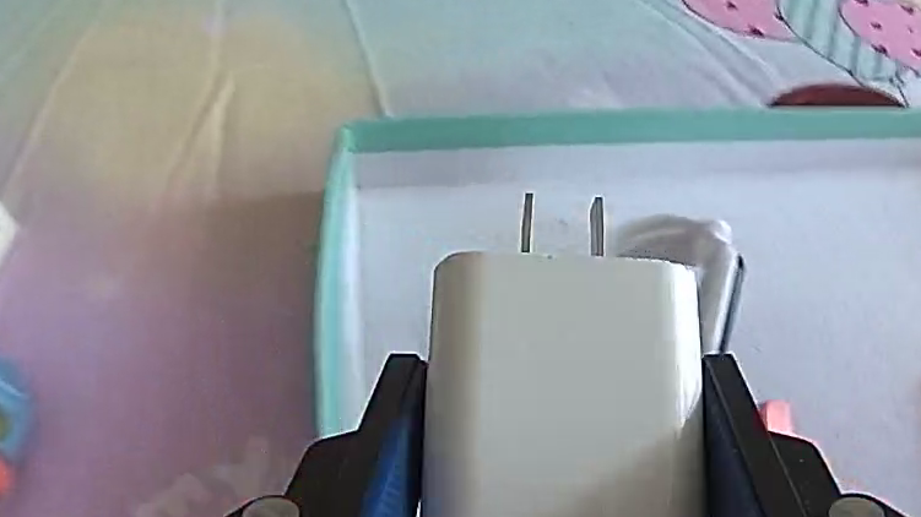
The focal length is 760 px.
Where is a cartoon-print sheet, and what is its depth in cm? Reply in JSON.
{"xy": [151, 96], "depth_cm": 25.0}
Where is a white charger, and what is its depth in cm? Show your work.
Position in the image: (559, 360)
Edge pixels: (428, 363), (700, 369)
Apparent span = sqrt((700 - 428)^2 + (369 - 363)^2) = 272 px
Real span: about 3.9 cm
Depth = focal length * real span / apparent span = 760 * 3.9 / 272 = 10.9 cm
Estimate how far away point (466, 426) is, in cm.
9.9
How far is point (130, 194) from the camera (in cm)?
22.4
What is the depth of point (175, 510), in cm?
17.1
